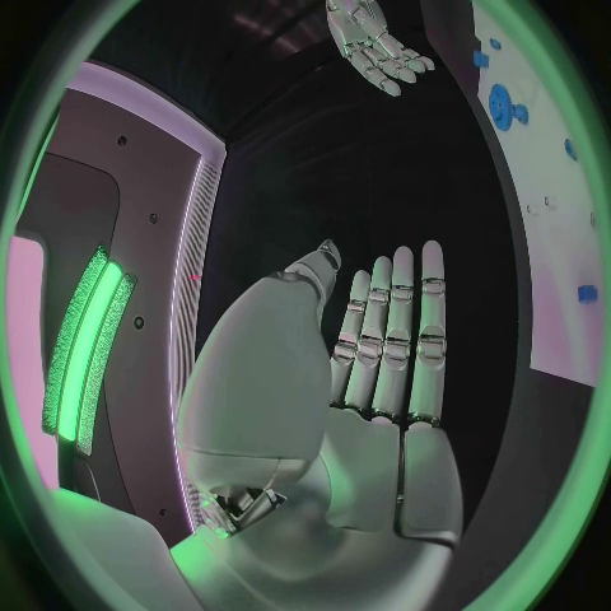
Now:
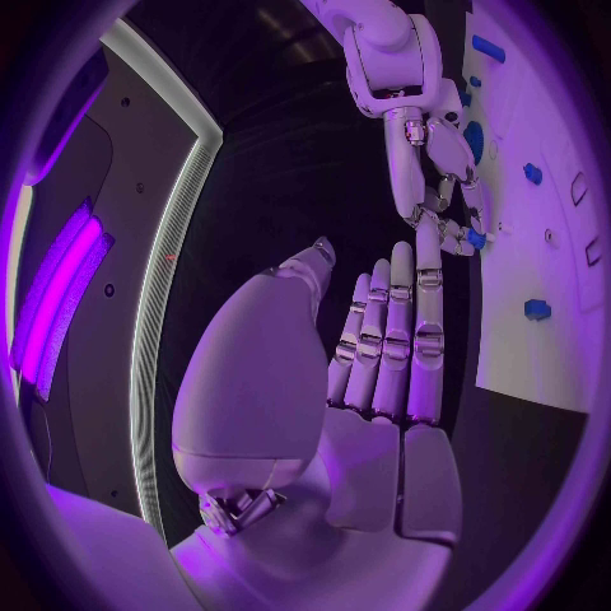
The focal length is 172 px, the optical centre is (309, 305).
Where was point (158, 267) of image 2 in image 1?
[184, 290]
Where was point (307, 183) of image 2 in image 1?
[320, 175]
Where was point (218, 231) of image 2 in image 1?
[237, 242]
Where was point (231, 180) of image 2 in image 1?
[241, 188]
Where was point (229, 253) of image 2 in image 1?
[252, 262]
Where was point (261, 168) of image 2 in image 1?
[270, 170]
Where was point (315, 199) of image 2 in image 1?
[331, 189]
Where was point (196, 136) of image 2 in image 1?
[199, 154]
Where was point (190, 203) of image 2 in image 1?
[205, 220]
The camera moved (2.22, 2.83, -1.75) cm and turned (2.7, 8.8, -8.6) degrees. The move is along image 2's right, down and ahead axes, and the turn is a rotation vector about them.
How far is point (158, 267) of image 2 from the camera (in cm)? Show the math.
Same point in image 1: (184, 290)
Lens distortion: too large to triangulate
Depth by eye ≈ 106.8 cm
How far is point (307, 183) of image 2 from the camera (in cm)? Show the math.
Same point in image 1: (320, 175)
Lens distortion: too large to triangulate
Depth by eye ≈ 80.0 cm
